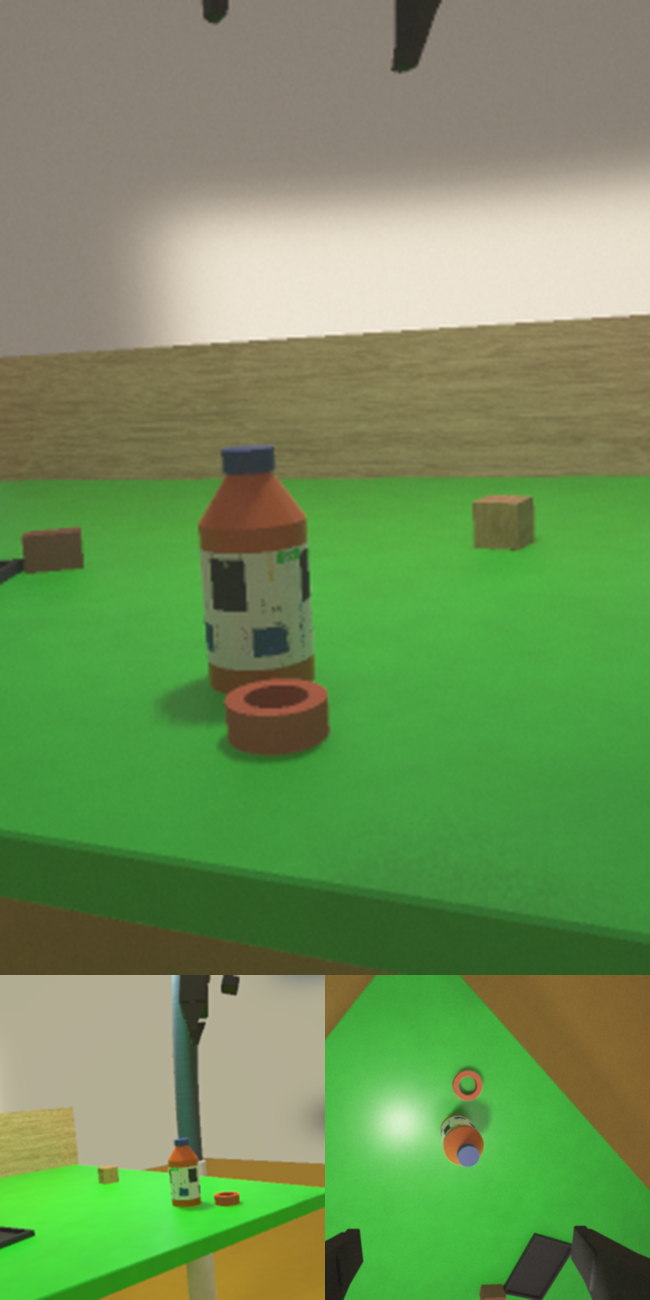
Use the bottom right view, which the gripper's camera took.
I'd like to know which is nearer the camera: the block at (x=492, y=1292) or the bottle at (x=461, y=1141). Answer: bottle
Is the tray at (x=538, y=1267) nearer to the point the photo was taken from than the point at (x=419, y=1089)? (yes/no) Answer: no
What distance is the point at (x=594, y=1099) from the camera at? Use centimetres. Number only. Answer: 134.0
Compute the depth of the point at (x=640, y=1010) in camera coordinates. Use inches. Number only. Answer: 49.2
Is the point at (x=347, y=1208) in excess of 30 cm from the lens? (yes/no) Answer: yes
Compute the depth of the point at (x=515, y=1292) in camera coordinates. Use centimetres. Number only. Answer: 59.4
